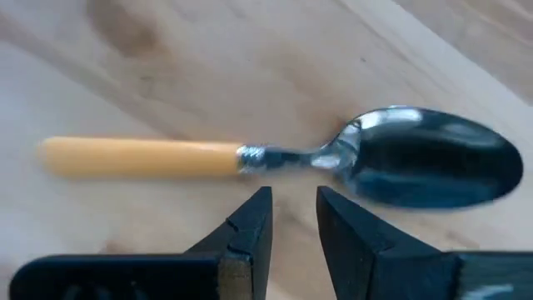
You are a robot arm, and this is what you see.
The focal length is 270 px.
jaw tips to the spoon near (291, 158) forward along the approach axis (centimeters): 1
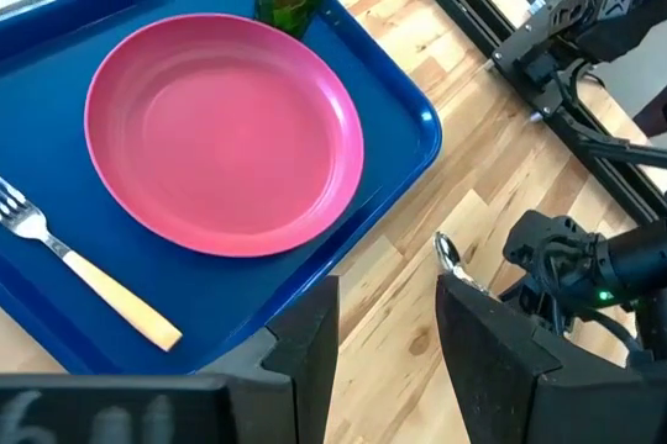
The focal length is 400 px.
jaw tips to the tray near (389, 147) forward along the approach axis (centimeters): 39
